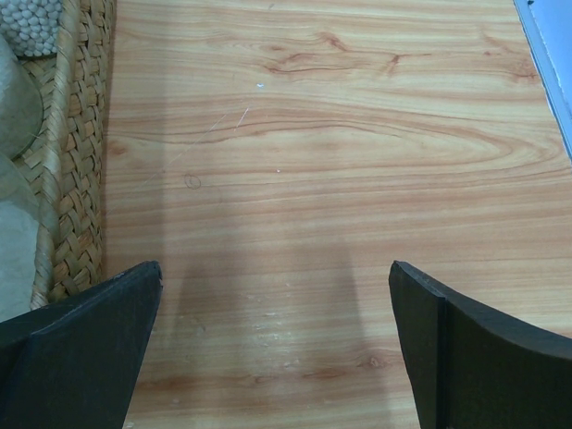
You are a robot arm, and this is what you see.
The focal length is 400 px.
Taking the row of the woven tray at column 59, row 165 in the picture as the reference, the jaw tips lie below it.
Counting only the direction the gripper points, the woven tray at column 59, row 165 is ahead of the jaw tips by 27 millimetres.
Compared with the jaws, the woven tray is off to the left.
